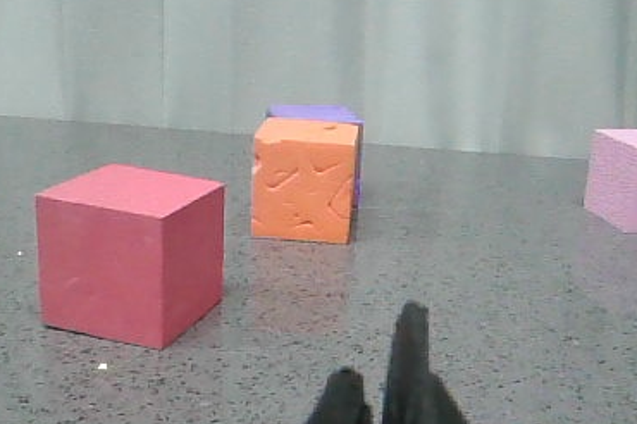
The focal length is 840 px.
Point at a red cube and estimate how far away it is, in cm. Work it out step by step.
Position in the image: (129, 238)
Opposite edges: (39, 253), (223, 258)
Span in the image = √((223 - 39)² + (258 - 253)²) = 184 px
True span ≈ 8.1 cm
Depth = focal length · true span / span in the image = 840 · 8.1 / 184 = 37.0 cm
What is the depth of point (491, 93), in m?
0.780
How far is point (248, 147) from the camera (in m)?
0.743
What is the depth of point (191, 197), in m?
0.375
